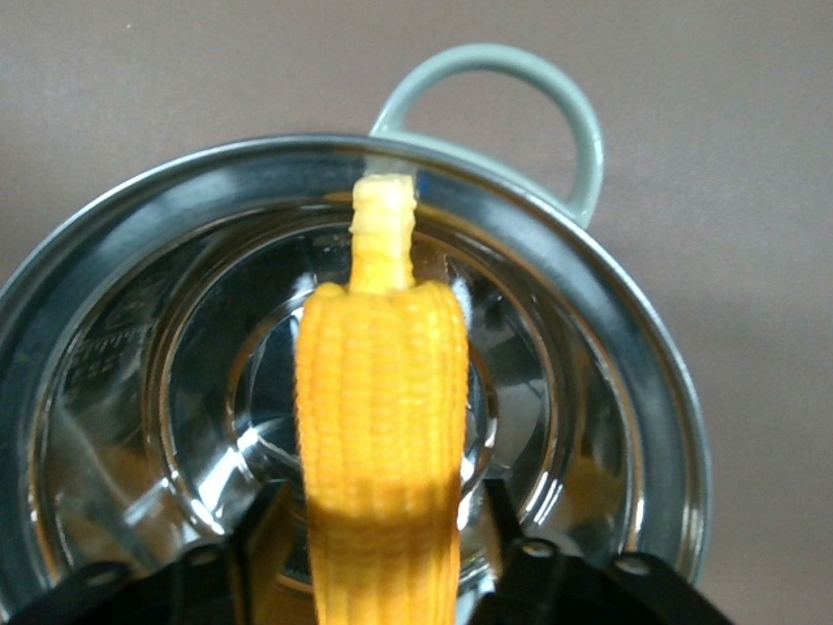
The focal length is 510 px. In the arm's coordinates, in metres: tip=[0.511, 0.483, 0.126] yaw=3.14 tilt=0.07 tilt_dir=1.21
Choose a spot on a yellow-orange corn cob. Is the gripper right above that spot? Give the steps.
Yellow-orange corn cob: pixel (378, 430)
Spot straight below the gripper: (386, 497)
Offset right in the image ≈ 0.000 m
Offset up in the image ≈ 0.031 m
Image right, in the arm's axes = (cos(yaw), sin(yaw)) = (cos(3.14), sin(3.14)) = (-1.000, 0.002)
Image up, in the arm's axes = (-sin(yaw), cos(yaw)) = (-0.002, -1.000)
Move = offset right × image right + offset up × image up = 0.000 × (-1.000, 0.002) + 0.031 × (-0.002, -1.000) = (0.000, -0.031) m
New position = tip + move = (0.511, 0.483) + (0.000, -0.031) = (0.511, 0.452) m
Length of the move = √(0.000² + (-0.031)²) = 0.031 m
Lined up (within 0.02 m)? 0.031 ≥ 0.02, so no
